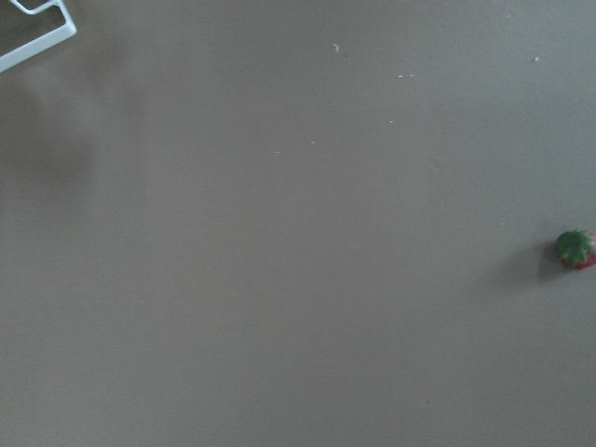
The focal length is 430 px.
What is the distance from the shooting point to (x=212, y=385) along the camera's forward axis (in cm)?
33.8

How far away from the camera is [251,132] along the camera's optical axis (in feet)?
1.197

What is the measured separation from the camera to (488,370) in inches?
13.55

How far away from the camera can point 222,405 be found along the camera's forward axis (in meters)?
0.336

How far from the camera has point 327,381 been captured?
340 mm

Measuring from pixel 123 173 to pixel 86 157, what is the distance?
34 millimetres

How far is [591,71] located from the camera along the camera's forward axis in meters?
0.379

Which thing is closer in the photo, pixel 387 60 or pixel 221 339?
pixel 221 339

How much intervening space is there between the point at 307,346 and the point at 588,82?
1.093 feet

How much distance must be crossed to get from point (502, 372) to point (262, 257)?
0.697ft

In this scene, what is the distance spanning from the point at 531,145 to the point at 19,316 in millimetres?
443

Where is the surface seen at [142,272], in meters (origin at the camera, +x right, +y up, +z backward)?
(-0.125, -0.037, -0.348)

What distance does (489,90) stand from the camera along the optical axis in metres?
0.374

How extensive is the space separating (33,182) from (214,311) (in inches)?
7.21

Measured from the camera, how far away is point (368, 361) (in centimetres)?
34.3

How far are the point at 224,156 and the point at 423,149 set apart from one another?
16.7 centimetres

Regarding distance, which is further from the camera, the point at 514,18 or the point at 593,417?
the point at 514,18

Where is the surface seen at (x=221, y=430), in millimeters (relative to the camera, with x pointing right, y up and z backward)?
(-60, -158, -334)

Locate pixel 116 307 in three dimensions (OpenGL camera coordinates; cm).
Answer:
(-14.4, -6.5, -34.4)

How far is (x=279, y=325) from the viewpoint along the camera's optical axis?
0.345m
